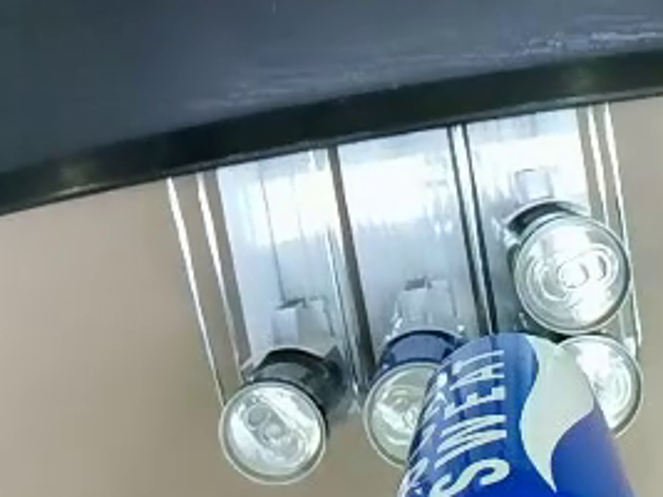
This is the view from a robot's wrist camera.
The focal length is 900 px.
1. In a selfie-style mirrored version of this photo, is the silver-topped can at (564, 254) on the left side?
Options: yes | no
yes
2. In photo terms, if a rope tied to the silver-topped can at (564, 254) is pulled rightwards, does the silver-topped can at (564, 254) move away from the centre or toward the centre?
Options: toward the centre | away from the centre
away from the centre
